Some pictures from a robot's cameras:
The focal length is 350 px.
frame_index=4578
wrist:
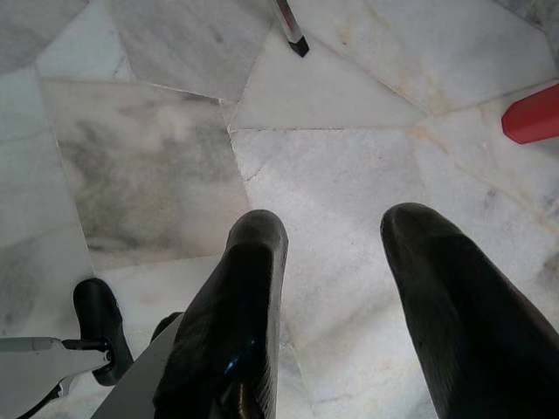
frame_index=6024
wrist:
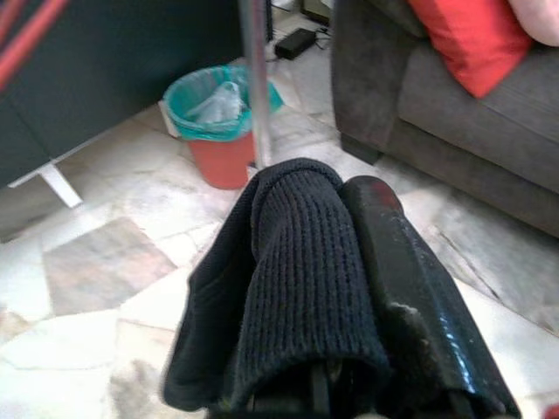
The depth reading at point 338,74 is 94 centimeters.
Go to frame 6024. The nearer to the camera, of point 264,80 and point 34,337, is point 264,80.
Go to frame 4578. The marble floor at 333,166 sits 66 centimeters from the camera.
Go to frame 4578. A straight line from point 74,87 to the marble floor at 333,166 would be 50 centimeters long.
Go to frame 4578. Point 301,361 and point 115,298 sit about 36 centimeters from each other.
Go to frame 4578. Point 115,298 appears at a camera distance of 65 centimeters.
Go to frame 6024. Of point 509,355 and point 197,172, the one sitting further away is point 197,172.
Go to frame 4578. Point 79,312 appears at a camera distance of 62 centimeters.
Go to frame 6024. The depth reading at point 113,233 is 96 centimeters.
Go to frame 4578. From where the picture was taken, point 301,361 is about 65 centimeters away.
